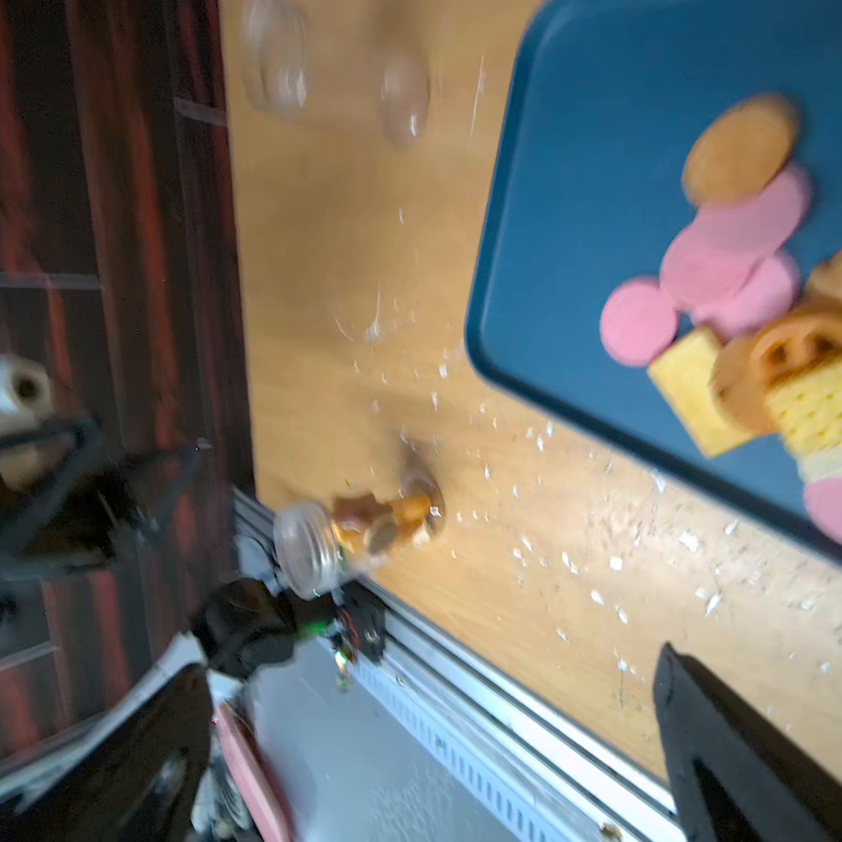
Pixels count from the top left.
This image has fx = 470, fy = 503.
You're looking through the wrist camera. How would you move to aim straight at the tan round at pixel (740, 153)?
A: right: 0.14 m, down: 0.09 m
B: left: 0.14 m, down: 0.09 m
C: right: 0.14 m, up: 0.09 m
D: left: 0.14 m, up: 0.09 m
C: right: 0.14 m, up: 0.09 m

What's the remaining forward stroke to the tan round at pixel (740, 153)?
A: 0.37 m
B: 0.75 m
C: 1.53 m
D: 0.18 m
D: 0.18 m

